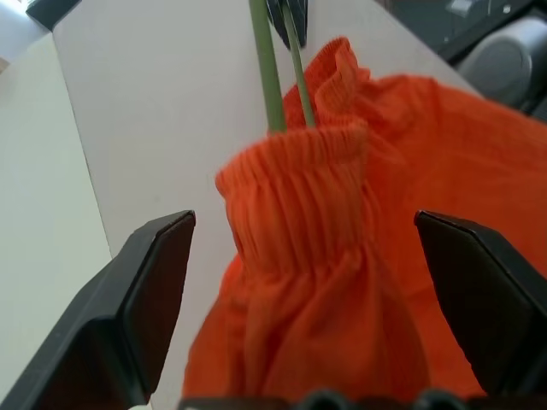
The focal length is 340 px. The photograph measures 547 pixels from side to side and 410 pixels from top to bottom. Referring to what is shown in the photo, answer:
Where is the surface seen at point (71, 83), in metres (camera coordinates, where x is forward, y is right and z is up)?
(0.490, -0.300, 0.178)

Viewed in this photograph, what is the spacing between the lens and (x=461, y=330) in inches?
3.10

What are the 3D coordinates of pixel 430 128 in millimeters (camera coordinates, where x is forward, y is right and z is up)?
(227, 106, 51)

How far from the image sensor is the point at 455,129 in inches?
8.72

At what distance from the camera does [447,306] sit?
0.279ft

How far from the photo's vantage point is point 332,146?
0.087m

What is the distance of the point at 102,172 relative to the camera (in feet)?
1.311

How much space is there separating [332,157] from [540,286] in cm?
5.1

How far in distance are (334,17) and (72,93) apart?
1.275 ft

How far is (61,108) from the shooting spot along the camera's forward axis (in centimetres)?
48.2

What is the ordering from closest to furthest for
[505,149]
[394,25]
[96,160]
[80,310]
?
[80,310], [505,149], [394,25], [96,160]

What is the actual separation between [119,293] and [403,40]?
0.956ft

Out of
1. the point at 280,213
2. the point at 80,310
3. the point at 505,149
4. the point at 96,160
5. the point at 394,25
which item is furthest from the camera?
the point at 96,160

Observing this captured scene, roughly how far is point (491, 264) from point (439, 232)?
0.021 metres

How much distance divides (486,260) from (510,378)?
0.023 metres

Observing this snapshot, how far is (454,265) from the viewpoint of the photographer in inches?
3.26

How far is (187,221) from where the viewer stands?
0.090 m

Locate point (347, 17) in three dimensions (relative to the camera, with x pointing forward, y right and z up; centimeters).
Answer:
(30.4, 6.6, 17.0)

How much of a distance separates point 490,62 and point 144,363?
427 mm

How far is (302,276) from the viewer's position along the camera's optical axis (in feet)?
0.268

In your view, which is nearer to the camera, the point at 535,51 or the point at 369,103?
the point at 369,103

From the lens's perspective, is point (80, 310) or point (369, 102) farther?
point (369, 102)

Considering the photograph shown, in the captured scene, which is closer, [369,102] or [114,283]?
[114,283]
